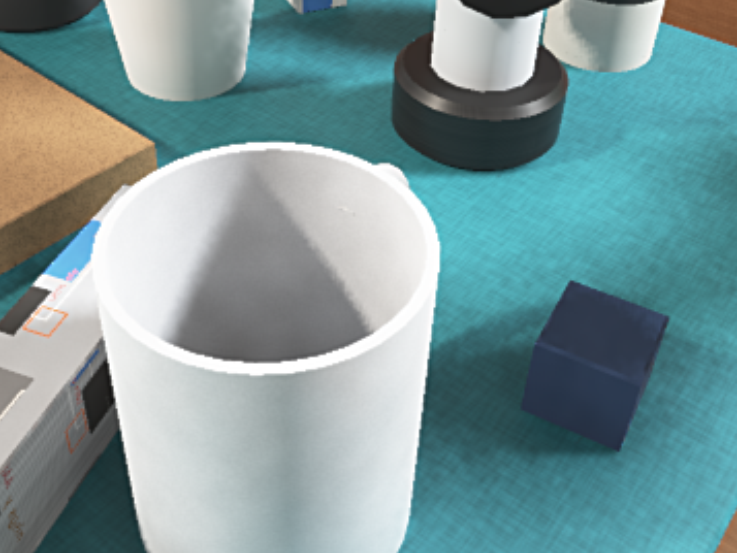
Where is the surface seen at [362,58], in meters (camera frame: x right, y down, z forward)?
(-0.003, -0.118, 0.513)

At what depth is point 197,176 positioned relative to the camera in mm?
267

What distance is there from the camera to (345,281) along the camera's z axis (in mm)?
297

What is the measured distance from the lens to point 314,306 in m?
0.310

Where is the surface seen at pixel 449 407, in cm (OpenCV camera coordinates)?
(2.8, 4.5, 34.3)

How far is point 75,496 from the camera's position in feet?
1.017

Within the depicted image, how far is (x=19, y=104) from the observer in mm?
428

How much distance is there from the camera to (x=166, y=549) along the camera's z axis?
275 millimetres

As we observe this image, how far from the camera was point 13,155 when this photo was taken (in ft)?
1.312

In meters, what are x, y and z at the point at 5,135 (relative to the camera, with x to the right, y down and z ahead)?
(-0.157, -0.061, 0.410)

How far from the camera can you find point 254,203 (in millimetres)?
282

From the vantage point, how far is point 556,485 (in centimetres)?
32.1
